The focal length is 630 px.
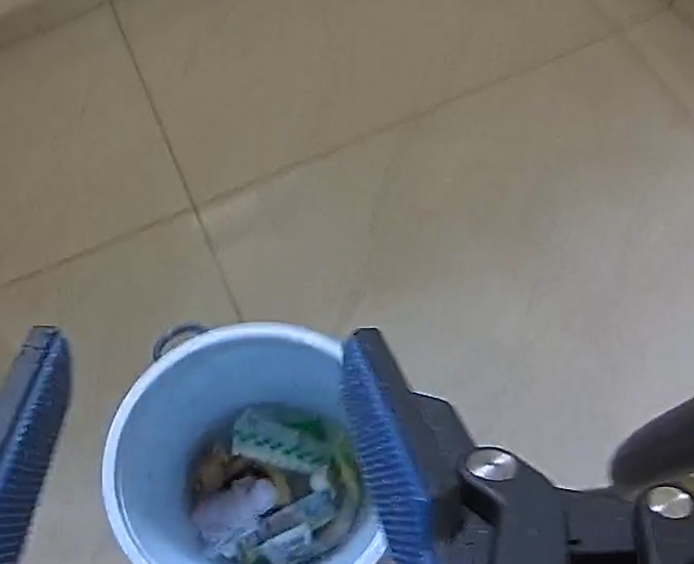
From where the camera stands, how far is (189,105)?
3.162 ft

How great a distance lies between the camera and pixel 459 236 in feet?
2.913

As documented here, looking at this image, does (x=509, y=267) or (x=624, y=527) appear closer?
(x=624, y=527)

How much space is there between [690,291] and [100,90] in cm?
100.2

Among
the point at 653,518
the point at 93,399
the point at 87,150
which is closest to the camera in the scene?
the point at 653,518

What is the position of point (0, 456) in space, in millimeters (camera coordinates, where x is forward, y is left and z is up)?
(79, 48, -27)

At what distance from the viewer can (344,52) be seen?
3.312 feet

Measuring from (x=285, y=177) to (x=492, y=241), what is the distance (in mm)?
316

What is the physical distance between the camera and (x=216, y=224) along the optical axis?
889 millimetres

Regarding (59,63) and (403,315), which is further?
(59,63)

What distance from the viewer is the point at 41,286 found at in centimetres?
84.0

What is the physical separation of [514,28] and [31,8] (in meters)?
0.882

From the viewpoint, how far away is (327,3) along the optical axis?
3.449 ft

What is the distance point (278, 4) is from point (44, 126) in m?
0.468

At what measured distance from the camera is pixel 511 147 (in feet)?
3.097

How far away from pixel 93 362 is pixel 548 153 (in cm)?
73.6

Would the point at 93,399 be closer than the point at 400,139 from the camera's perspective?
Yes

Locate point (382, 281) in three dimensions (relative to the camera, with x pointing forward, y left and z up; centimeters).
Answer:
(86.3, -4.9, 0.0)

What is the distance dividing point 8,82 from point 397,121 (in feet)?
2.271

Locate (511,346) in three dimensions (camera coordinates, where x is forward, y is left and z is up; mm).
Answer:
(828, -221, -89)

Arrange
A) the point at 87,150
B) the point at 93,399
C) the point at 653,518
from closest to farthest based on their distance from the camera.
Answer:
the point at 653,518, the point at 93,399, the point at 87,150

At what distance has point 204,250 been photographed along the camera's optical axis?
873mm

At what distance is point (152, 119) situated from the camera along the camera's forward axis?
95.3 cm
